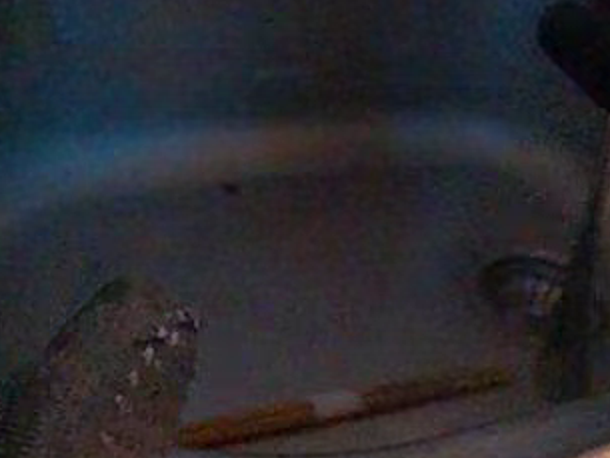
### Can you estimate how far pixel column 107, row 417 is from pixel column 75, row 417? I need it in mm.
4 mm.

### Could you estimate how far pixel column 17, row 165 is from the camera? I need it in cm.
42.4 cm.

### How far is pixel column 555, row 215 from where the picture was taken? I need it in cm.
52.7 cm.

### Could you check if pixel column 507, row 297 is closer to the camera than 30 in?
Yes.

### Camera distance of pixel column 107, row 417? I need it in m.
0.076 m.

